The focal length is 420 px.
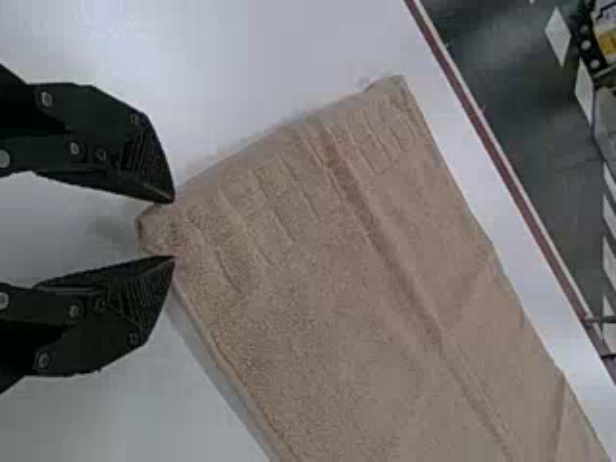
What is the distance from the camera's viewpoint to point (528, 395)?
0.417m

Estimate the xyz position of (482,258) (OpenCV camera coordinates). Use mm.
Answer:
(183, 29, 433)

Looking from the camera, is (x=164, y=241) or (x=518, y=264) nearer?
(x=164, y=241)

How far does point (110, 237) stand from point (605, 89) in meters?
8.965

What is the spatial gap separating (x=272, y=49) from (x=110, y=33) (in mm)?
127

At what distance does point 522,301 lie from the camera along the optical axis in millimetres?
498

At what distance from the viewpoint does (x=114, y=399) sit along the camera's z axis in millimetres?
192

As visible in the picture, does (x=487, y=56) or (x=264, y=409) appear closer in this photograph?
(x=264, y=409)

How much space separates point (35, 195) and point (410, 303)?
0.858ft

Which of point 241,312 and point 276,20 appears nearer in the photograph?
point 241,312

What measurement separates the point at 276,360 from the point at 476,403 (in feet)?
0.693

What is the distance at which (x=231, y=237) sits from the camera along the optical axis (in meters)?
0.244

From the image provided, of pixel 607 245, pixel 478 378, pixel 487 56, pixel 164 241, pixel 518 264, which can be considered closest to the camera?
pixel 164 241

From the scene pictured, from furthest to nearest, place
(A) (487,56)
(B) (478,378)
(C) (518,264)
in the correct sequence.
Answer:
(A) (487,56)
(C) (518,264)
(B) (478,378)

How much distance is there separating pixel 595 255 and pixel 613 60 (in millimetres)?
5009

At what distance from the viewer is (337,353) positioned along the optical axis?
0.272 meters

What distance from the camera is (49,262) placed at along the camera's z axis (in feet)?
0.621

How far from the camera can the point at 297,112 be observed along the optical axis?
32.7cm

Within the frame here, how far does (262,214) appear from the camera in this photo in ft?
0.867

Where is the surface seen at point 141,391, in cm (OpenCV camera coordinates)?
(-8.0, 7.7, 20.0)

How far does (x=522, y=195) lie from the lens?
3033 millimetres

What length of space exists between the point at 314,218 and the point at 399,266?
3.49 inches

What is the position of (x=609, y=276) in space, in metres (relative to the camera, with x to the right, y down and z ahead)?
(2.992, 0.451, 4.048)
